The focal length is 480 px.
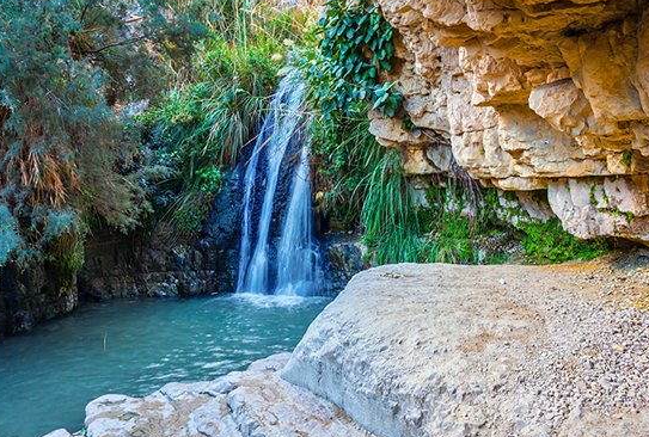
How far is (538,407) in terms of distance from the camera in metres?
1.64

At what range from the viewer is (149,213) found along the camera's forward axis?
7033 millimetres

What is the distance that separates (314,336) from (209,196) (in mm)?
4777

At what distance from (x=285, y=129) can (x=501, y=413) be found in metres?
5.72

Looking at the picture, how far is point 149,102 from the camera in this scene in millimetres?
6080

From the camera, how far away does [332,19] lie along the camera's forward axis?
455 centimetres

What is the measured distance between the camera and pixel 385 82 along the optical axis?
4.54 meters

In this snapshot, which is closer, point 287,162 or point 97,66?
point 97,66

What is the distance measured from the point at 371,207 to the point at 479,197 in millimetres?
1286

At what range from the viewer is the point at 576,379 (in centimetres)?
175

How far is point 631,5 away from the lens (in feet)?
5.68

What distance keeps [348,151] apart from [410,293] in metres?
3.48

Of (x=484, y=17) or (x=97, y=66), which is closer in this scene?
(x=484, y=17)

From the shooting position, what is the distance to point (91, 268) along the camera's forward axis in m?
6.66

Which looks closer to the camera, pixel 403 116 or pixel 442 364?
pixel 442 364

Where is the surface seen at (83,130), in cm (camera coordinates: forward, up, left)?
(458, 86, 236)

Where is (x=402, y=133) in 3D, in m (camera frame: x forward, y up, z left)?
(4.66, 0.83, -0.75)

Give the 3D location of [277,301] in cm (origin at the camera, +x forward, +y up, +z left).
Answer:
(614, -105, 60)

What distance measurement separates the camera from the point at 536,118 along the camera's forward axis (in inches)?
118

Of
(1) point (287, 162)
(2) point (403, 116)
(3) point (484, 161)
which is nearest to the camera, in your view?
(3) point (484, 161)

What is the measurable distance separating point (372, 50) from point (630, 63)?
285cm

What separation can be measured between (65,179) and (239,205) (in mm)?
2742

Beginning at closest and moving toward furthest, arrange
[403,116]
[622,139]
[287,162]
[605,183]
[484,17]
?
[484,17]
[622,139]
[605,183]
[403,116]
[287,162]
